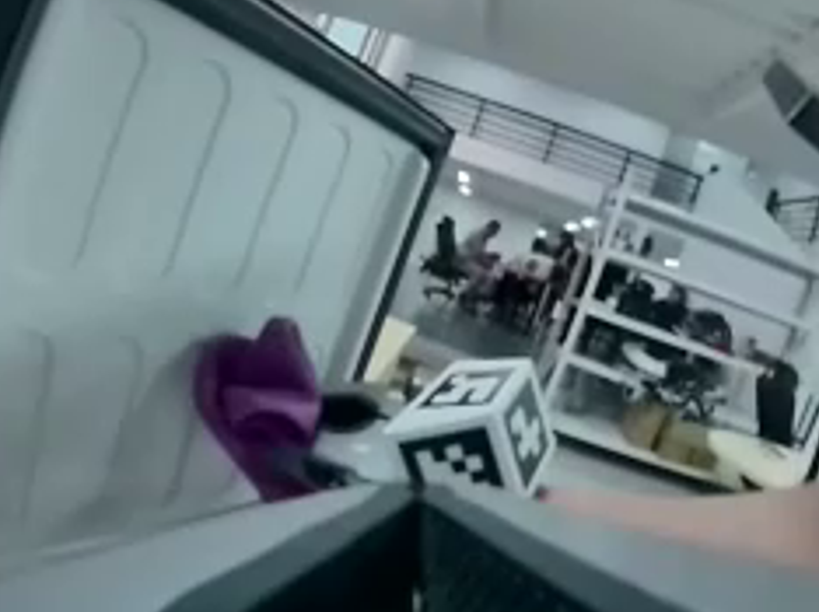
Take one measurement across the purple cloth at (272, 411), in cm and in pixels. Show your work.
Actual size ~ 7.2 cm
Opposite edges: (213, 431), (319, 396)
Size in pixels = sqrt((319 - 213)**2 + (431 - 396)**2) = 112 px
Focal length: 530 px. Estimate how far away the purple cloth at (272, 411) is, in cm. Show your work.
Distance = focal length * actual size / size in pixels = 530 * 7.2 / 112 = 34.1 cm
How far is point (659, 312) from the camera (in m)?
3.467
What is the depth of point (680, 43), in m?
2.986
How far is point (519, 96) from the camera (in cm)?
432.0
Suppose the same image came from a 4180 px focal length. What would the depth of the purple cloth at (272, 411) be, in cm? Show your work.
Distance = focal length * actual size / size in pixels = 4180 * 7.2 / 112 = 268.7 cm
